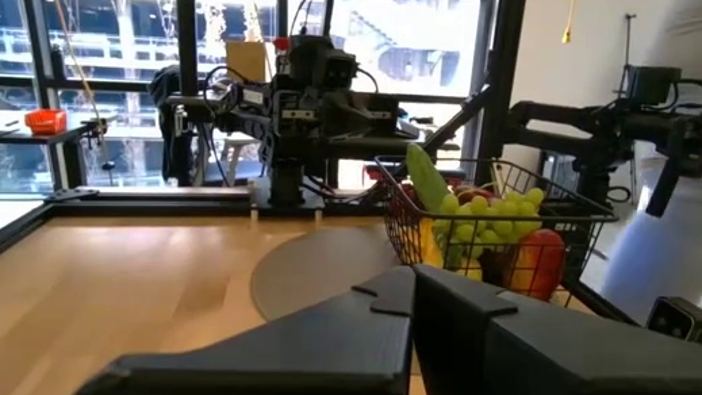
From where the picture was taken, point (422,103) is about 117.7in away.
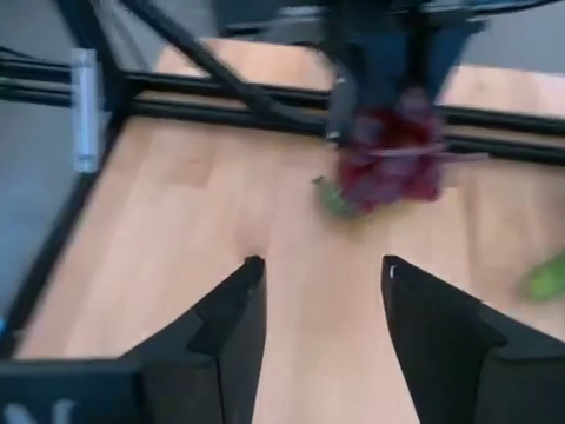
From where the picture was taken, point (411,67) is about 7.8in away.
